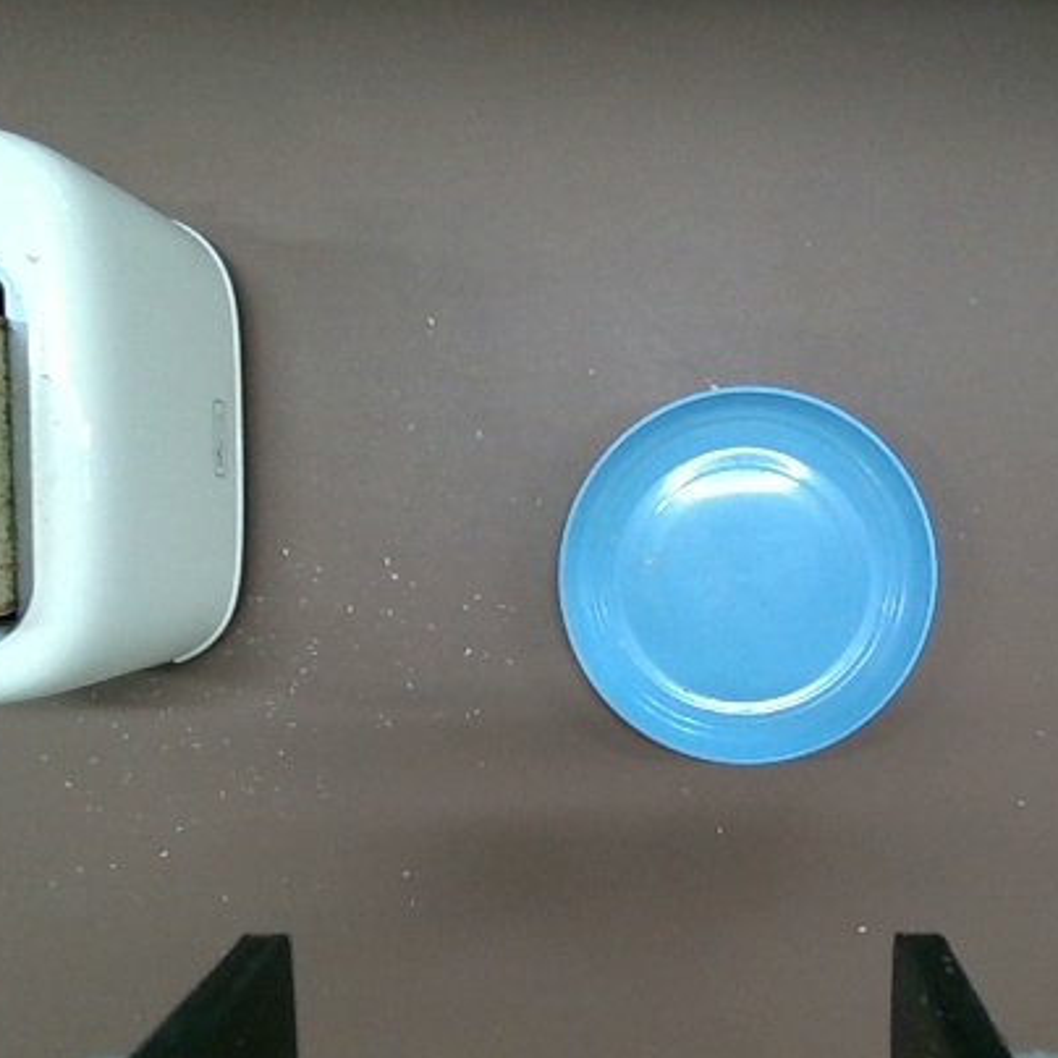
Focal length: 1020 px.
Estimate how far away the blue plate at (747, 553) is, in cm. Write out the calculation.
Real size ≈ 19.8 cm
Edge pixels: (748, 388), (748, 763)
Size in the image = 763 − 388 = 375 px
Depth = focal length × real size / size in the image = 1020 × 19.8 / 375 = 53.9 cm
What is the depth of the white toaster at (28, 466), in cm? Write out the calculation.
Real size ≈ 21.0 cm
Edge pixels: (28, 142), (28, 697)
Size in the image = 697 − 142 = 555 px
Depth = focal length × real size / size in the image = 1020 × 21.0 / 555 = 38.6 cm
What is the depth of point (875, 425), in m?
0.554
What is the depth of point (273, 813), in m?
0.552
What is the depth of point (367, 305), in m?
0.536
